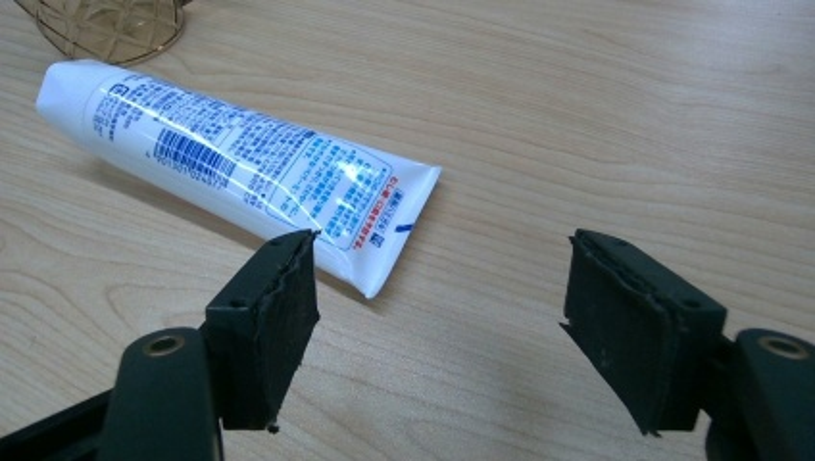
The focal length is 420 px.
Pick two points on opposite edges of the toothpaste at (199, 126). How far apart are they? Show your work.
True span ≈ 15.0 cm
Endpoints: (73, 61), (409, 235)
Span in pixels = √((409 - 73)² + (235 - 61)²) = 378 px
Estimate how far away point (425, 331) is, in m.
0.140
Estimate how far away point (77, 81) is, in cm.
15.8
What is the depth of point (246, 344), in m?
0.063
